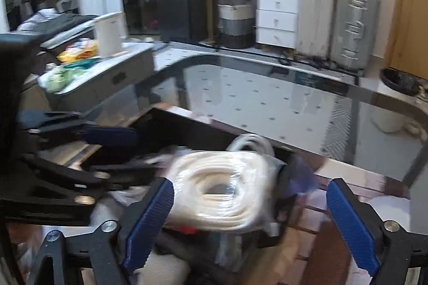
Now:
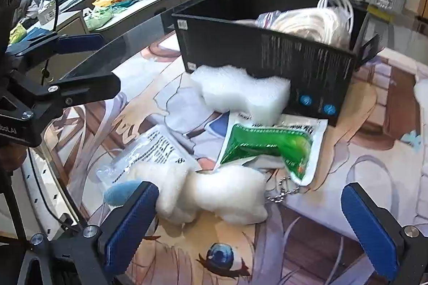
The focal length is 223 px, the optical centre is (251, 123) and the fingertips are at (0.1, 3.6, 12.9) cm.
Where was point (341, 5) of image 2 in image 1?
[256, 150]
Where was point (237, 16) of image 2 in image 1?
[154, 144]
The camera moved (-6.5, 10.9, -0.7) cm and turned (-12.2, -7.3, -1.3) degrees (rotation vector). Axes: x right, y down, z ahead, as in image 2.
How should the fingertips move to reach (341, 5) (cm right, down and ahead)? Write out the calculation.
Match in image 1: (256, 150)
Lens distortion: too large to triangulate
Depth ≈ 19.6 cm
Right of the camera ≈ 9.5 cm
Down from the camera ≈ -12.4 cm
From the fingertips = (right, down, depth) - fingertips = (9.5, -12.4, 19.6) - (0.1, 3.6, 12.9) = (9.4, -16.0, 6.7) cm
Between the fingers? no
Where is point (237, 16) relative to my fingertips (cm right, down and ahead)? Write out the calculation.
Match in image 1: (154, 144)
Lens distortion: too large to triangulate
Depth ≈ 28.0 cm
Right of the camera ≈ -1.8 cm
Down from the camera ≈ -14.7 cm
From the fingertips = (right, down, depth) - fingertips = (-1.8, -14.7, 28.0) - (0.1, 3.6, 12.9) = (-1.9, -18.3, 15.1) cm
Between the fingers? no
